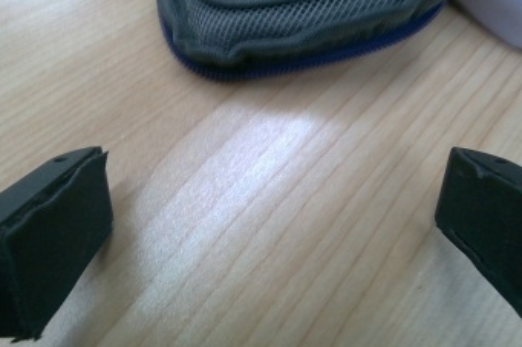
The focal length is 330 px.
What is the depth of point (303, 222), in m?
0.098
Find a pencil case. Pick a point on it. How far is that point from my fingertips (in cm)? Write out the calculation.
Where the fingertips would meet: at (282, 169), depth ≈ 11.2 cm
Pencil case: at (248, 29), depth ≈ 10.7 cm
Ahead = object depth - fingertip depth = 10.7 - 11.2 = -0.5 cm
Right of the fingertips ≈ -1.1 cm
Down from the fingertips ≈ -4.5 cm
Total distance = √(ahead² + right² + down²) = √((-0.5)² + (-1.1)² + (-4.5)²) = 4.7 cm
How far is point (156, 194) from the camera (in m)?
0.100
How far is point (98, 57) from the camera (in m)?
0.119
